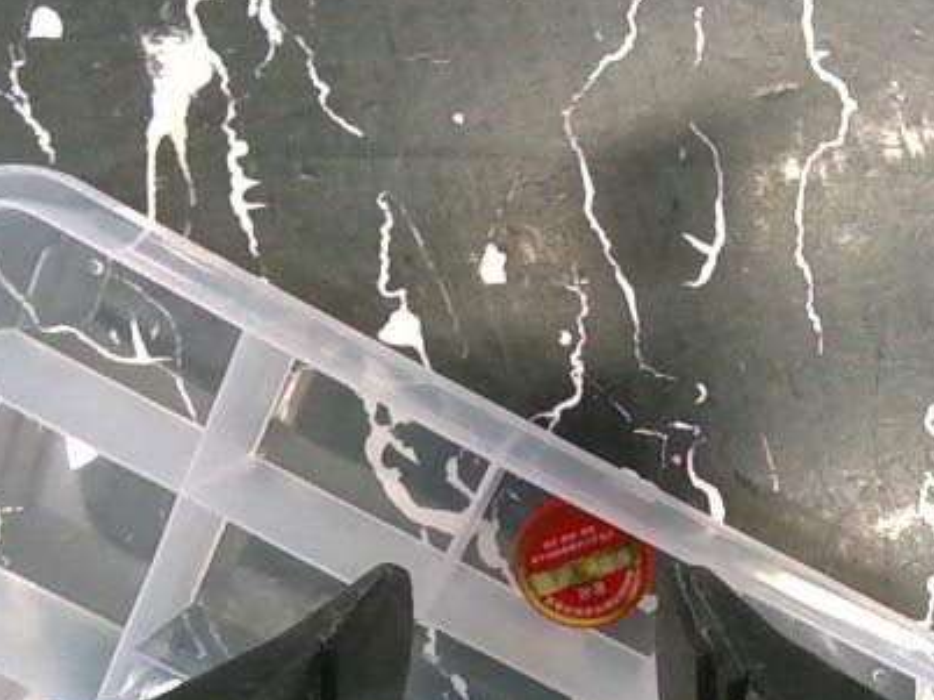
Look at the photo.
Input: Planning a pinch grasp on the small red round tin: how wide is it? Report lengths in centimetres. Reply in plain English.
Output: Somewhere near 2.5 cm.
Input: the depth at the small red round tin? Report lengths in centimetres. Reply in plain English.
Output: I'd say 16.9 cm.
